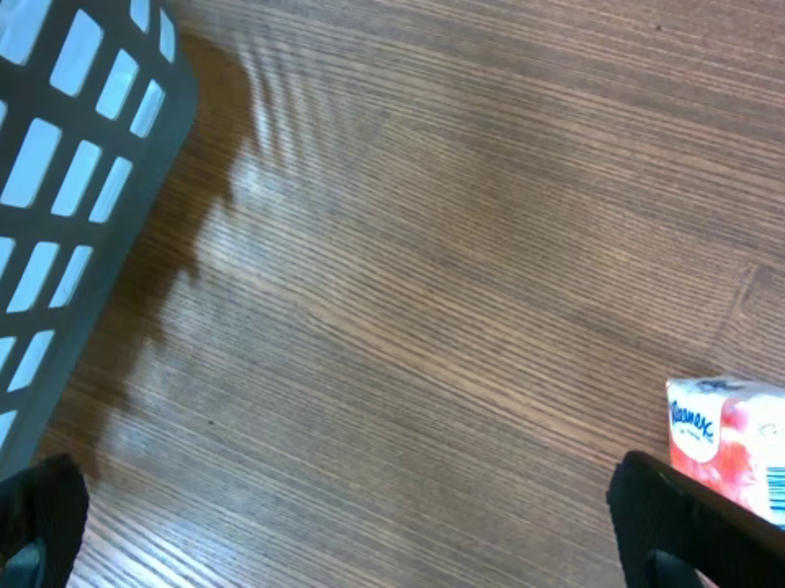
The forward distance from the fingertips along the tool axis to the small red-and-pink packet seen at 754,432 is 5.7 centimetres.
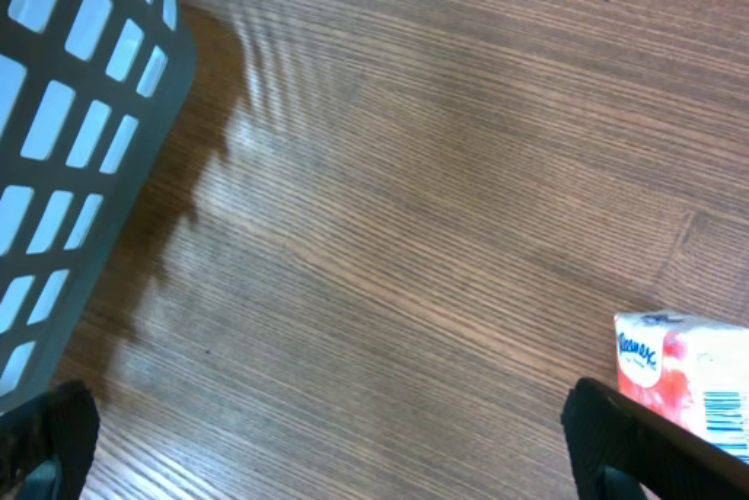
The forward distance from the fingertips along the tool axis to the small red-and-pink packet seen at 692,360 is 5.7 centimetres.
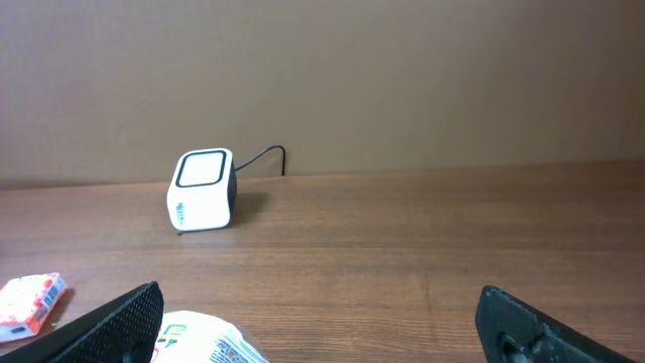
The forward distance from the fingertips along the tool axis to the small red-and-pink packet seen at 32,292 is 19.8 centimetres.
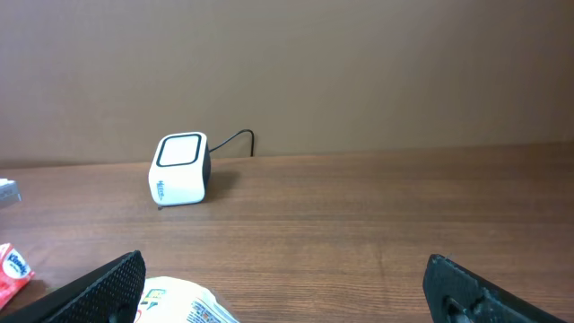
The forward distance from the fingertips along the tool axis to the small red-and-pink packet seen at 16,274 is 18.1 centimetres.
